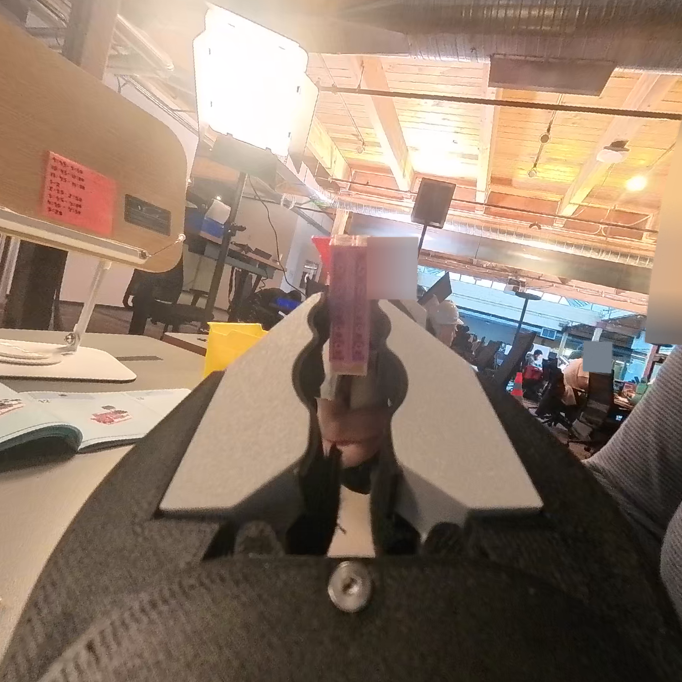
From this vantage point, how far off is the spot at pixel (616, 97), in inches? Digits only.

122.2

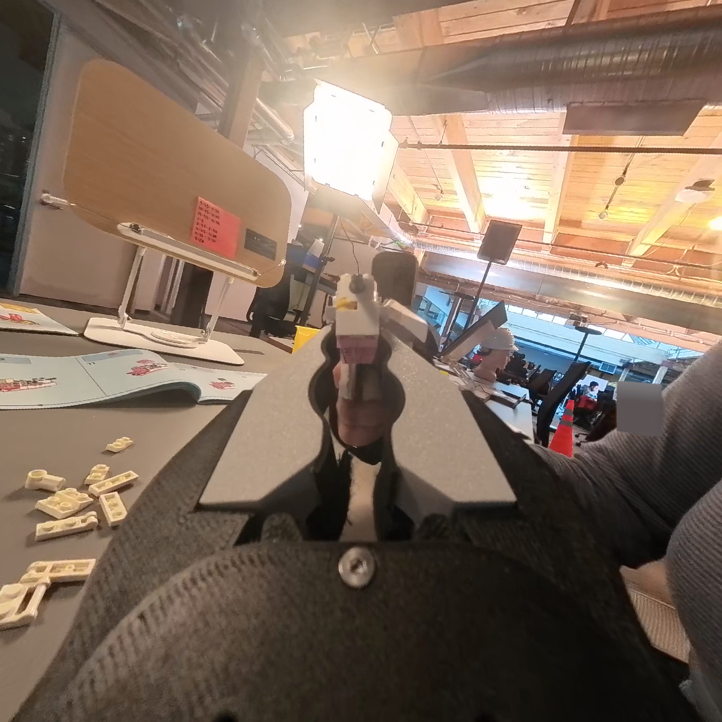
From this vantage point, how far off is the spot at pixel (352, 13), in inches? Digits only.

86.6

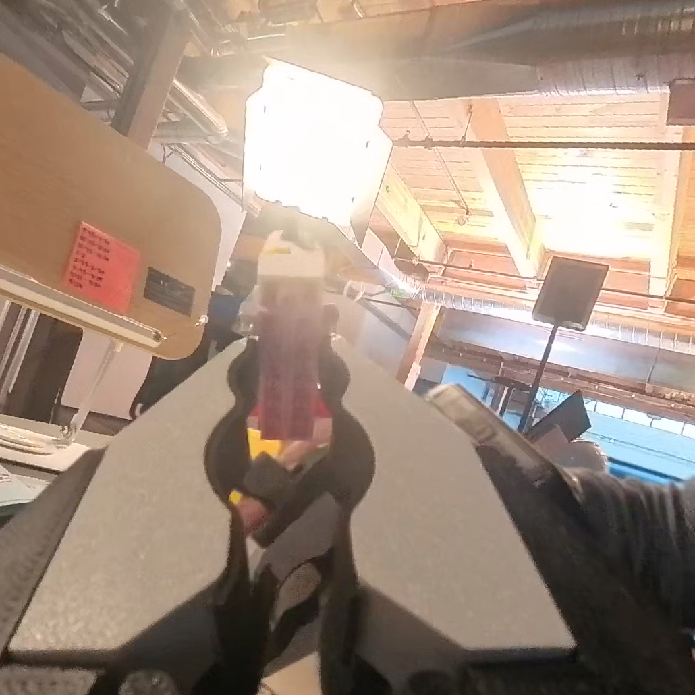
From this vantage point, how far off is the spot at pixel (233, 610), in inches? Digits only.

2.7

